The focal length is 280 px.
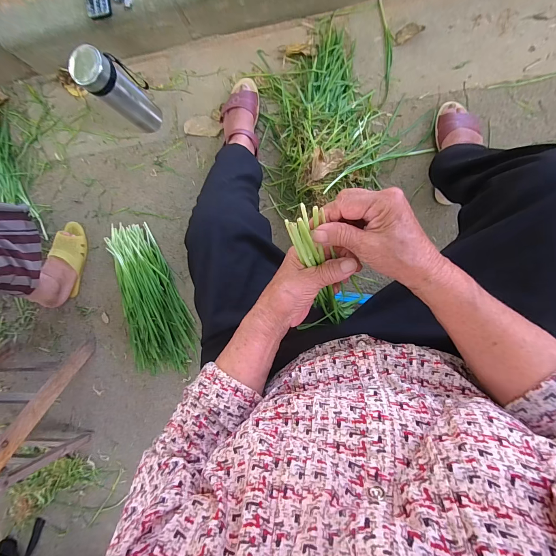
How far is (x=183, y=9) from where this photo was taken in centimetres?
70.7

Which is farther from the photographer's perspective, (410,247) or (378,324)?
(378,324)

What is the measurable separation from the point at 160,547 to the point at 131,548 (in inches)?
1.23

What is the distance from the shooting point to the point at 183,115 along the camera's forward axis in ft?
2.703

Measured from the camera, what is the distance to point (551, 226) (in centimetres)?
29.5

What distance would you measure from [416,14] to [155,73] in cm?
72.5

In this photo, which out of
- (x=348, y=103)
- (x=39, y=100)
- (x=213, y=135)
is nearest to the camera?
(x=348, y=103)

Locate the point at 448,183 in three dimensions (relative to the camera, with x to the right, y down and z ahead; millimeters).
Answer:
(341, -190, 565)

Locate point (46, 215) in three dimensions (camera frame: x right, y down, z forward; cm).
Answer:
(-75.8, -20.4, 92.5)

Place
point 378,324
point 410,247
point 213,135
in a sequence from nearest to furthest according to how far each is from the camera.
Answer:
point 410,247
point 378,324
point 213,135

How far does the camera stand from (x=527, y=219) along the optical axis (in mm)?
308

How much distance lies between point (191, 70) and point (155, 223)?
45.4 cm

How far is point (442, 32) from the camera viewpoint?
703 mm

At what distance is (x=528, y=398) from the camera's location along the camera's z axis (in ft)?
0.764

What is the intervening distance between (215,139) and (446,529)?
35.25 inches

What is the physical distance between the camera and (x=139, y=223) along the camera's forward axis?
34.11 inches

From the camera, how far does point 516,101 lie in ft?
2.246

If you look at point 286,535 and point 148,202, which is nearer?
point 286,535

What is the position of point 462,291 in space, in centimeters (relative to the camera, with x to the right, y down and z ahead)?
(16.1, 1.2, 24.6)

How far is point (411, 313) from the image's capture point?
14.47 inches

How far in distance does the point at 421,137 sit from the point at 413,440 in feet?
2.458

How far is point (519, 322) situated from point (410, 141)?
0.644m

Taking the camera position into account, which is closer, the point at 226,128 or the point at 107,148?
the point at 226,128
